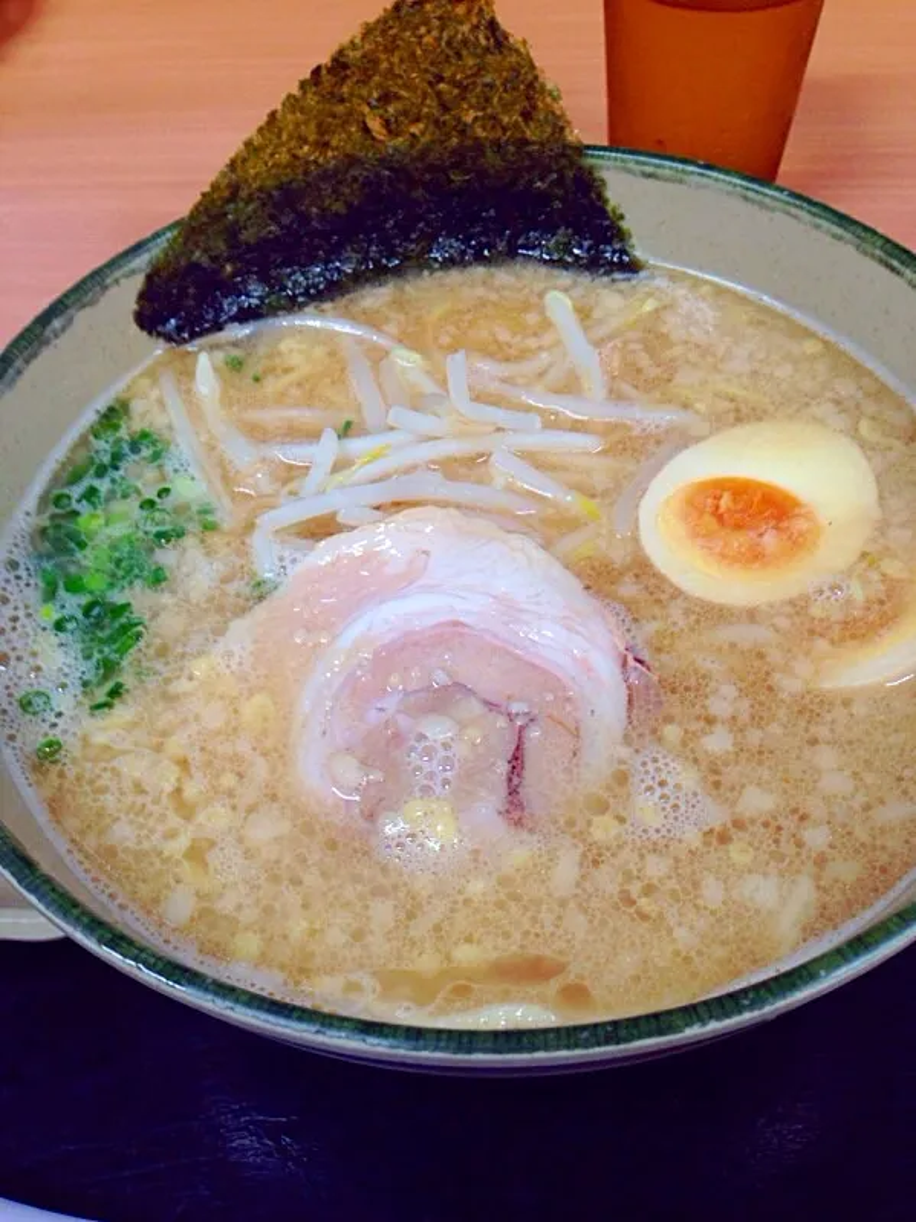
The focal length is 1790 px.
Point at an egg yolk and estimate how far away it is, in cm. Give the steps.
Location: (745, 522)
Edges: (665, 507), (818, 537)
Size in pixels = √((818 - 665)² + (537 - 507)²) = 156 px
Real size ≈ 3.4 cm
Depth = focal length × real size / size in pixels = 1790 × 3.4 / 156 = 39.0 cm
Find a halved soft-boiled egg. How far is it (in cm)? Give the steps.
Location: (759, 513)
Edges: (643, 543), (875, 482)
Size in pixels = √((875 - 643)² + (543 - 482)²) = 240 px
Real size ≈ 5.2 cm
Depth = focal length × real size / size in pixels = 1790 × 5.2 / 240 = 38.8 cm
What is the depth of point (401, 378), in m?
0.427
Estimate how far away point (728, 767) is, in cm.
35.5
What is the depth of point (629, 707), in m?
0.363
